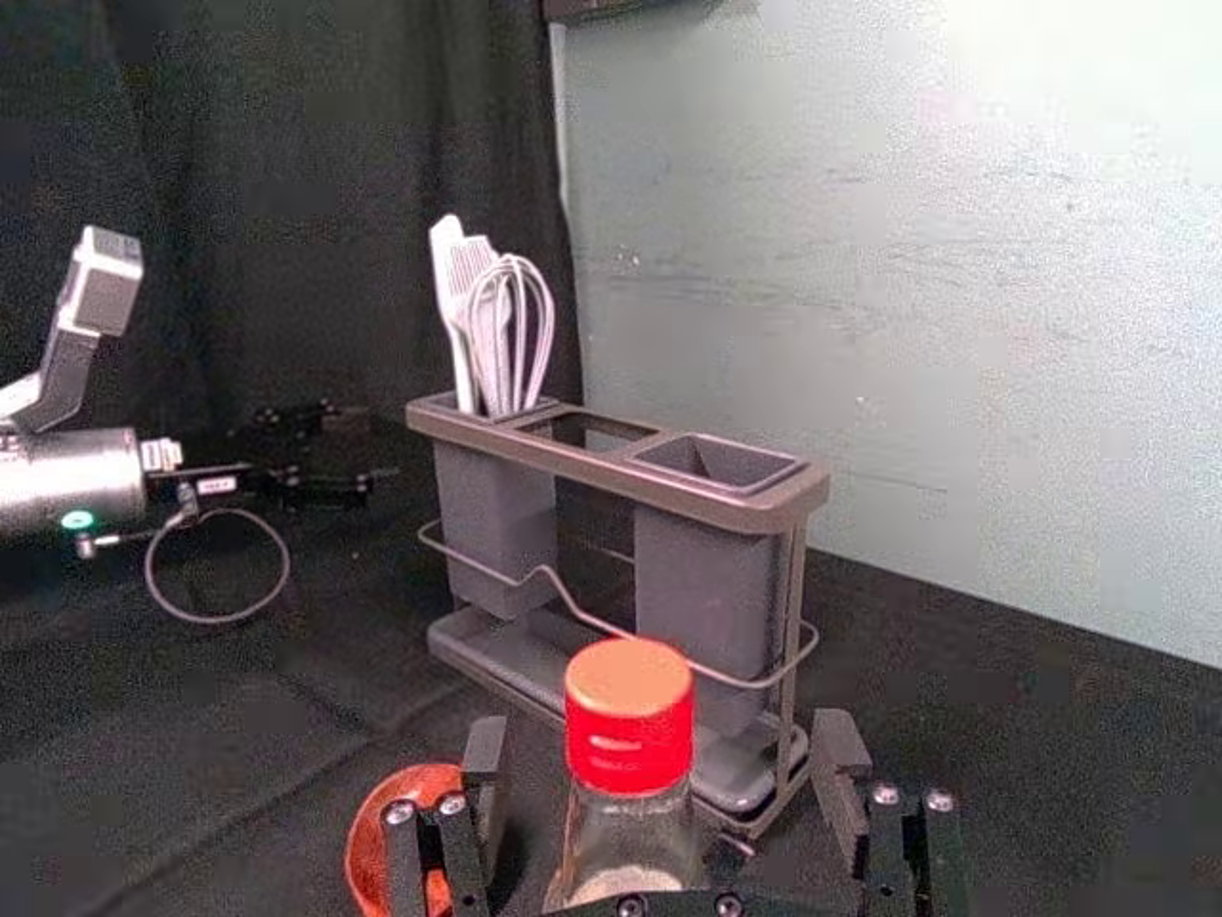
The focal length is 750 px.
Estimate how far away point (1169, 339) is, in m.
0.651
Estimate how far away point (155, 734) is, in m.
0.413
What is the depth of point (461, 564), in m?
0.442
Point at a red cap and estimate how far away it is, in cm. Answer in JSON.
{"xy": [631, 692], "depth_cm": 16.3}
